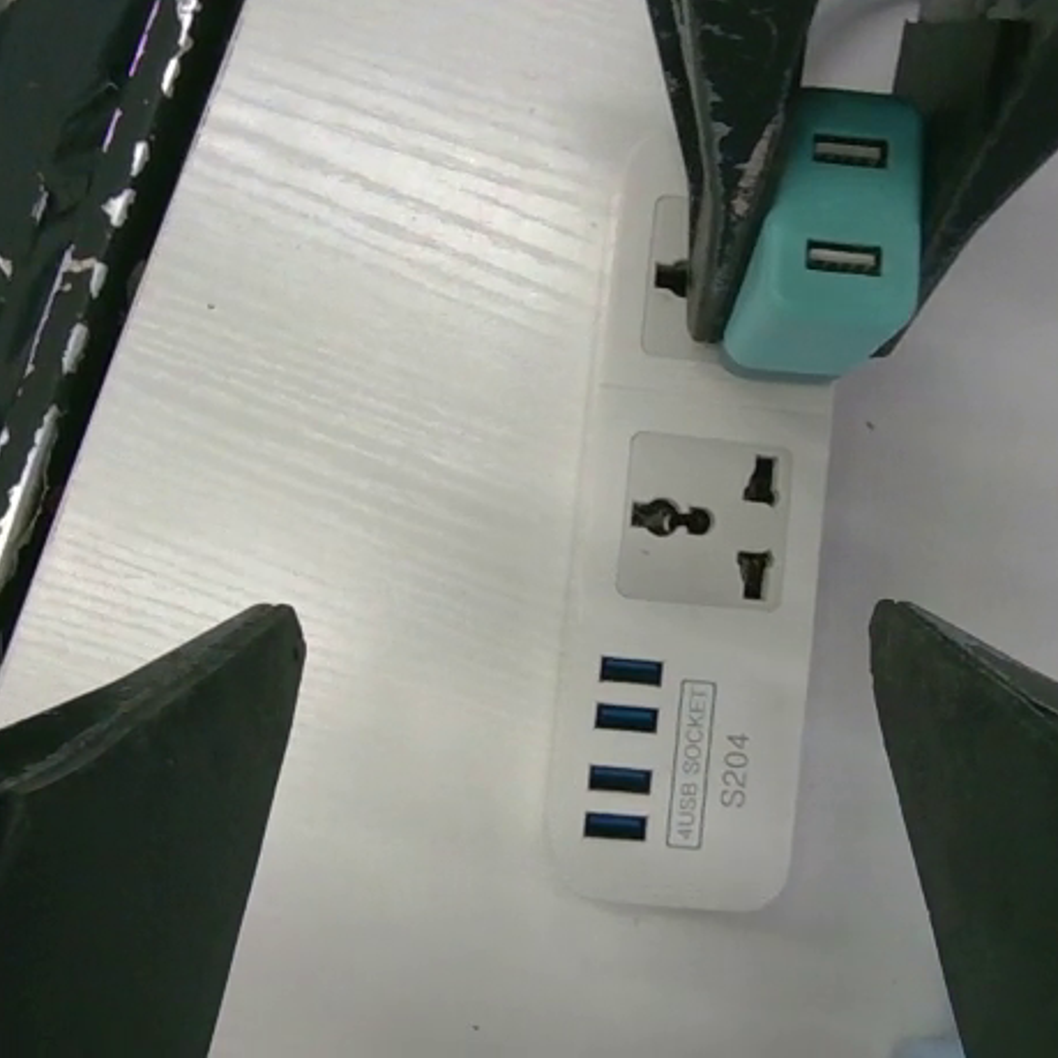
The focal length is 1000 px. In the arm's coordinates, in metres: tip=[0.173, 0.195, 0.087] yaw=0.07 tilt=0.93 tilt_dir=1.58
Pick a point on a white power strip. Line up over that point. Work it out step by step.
White power strip: pixel (685, 648)
Going straight down, the gripper lands at: (552, 595)
Error right in the image ≈ 0.026 m
Error up in the image ≈ -0.010 m
Image right, in the arm's axes = (cos(yaw), sin(yaw)) = (cos(0.07), sin(0.07)) = (0.998, 0.070)
Image up, in the arm's axes = (-sin(yaw), cos(yaw)) = (-0.070, 0.998)
Move = error right × image right + error up × image up = 0.026 × (0.998, 0.070) + (-0.010) × (-0.070, 0.998) = (0.027, -0.008) m
New position = tip + move = (0.173, 0.195) + (0.027, -0.008) = (0.200, 0.187) m
Distance to move = √(0.027² + (-0.008)²) = 0.028 m
Already lined up (within 0.02 m)? 0.028 ≥ 0.02, so no
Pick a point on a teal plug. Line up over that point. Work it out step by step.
Teal plug: pixel (828, 296)
Going straight down, the gripper lands at: (552, 595)
Error right in the image ≈ 0.041 m
Error up in the image ≈ 0.050 m
Image right, in the arm's axes = (cos(yaw), sin(yaw)) = (cos(0.07), sin(0.07)) = (0.998, 0.070)
Image up, in the arm's axes = (-sin(yaw), cos(yaw)) = (-0.070, 0.998)
Move = error right × image right + error up × image up = 0.041 × (0.998, 0.070) + 0.050 × (-0.070, 0.998) = (0.037, 0.053) m
New position = tip + move = (0.173, 0.195) + (0.037, 0.053) = (0.210, 0.248) m
Distance to move = √(0.037² + 0.053²) = 0.065 m
Already lined up (within 0.02 m)? 0.065 ≥ 0.02, so no
